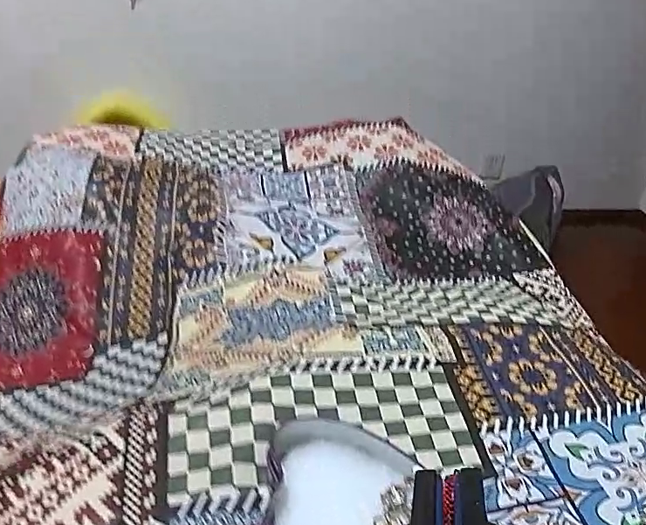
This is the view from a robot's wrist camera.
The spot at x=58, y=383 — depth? 0.490 m.
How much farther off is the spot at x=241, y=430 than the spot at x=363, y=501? 0.061 m.
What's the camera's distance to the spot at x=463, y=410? 0.365 m.
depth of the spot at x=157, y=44 1.320 m.
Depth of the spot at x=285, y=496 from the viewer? 0.274 m.
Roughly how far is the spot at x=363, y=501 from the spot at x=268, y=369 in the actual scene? 0.139 m.
